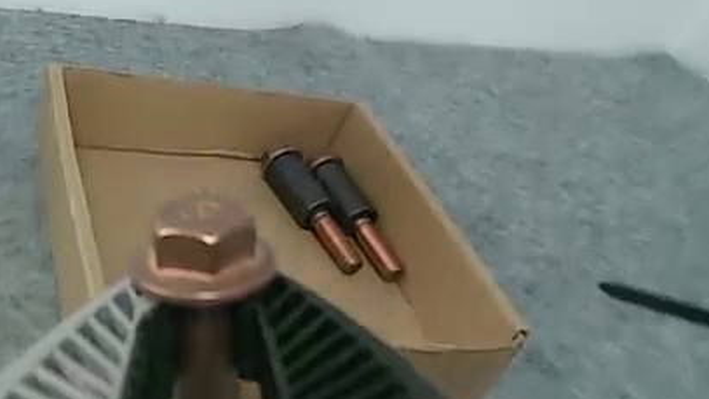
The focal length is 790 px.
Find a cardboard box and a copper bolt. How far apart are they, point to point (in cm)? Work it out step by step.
Cardboard box: at (129, 142), depth ≈ 41.5 cm
Copper bolt: at (342, 253), depth ≈ 38.4 cm
Gap in the image plane ≈ 12.2 cm
Depth gap = 41.5 - 38.4 = 3.1 cm
Straight-line distance = sqrt(gap in the image plane^2 + depth gap^2) = sqrt(12.2^2 + 3.1^2) = 12.6 cm
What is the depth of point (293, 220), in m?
0.41
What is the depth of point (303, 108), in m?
0.43
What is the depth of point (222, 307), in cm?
12.0
